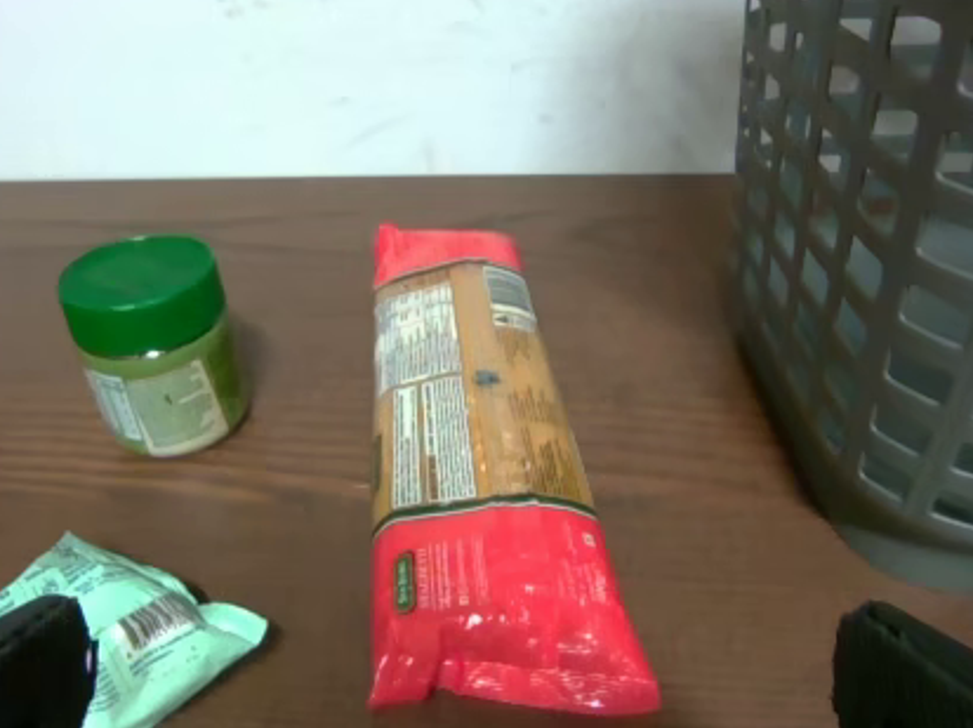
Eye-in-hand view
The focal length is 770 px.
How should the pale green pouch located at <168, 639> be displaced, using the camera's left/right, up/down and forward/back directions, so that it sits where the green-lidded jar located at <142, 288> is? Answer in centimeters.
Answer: Left 4.0 centimeters, up 11.9 centimeters, forward 7.8 centimeters
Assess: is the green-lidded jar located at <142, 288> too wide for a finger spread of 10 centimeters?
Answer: No
